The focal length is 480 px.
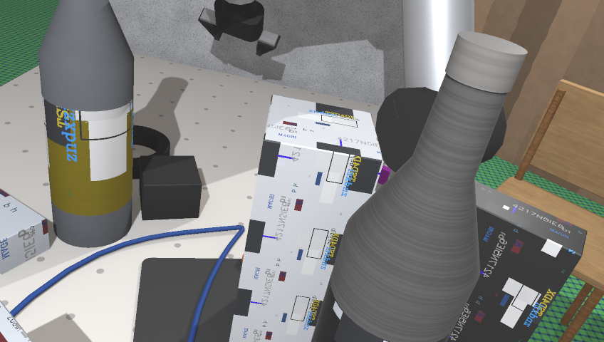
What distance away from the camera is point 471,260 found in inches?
9.54

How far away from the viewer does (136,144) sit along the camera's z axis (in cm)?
66.2

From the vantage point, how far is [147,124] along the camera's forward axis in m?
0.718

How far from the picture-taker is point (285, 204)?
31.3 cm

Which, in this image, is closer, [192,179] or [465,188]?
[465,188]

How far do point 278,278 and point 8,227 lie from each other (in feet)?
0.857

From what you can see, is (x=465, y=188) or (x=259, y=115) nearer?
(x=465, y=188)

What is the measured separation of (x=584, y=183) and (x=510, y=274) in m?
1.585

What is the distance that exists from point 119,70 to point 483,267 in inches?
12.83

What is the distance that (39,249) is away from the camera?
1.498 ft

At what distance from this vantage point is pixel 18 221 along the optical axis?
43.9 cm

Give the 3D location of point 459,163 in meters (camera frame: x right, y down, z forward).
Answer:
(0.073, -0.003, 0.222)

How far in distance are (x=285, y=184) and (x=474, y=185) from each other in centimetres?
11.7

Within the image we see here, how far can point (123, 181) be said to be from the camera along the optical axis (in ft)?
1.529

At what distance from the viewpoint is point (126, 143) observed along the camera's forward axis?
449 millimetres

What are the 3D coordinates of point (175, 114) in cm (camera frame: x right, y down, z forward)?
(-20.0, -9.0, 76.3)

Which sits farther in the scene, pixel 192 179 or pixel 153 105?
pixel 153 105

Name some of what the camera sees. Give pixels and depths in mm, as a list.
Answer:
- box [301,214]: 317 mm
- bottle [424,214]: 230 mm
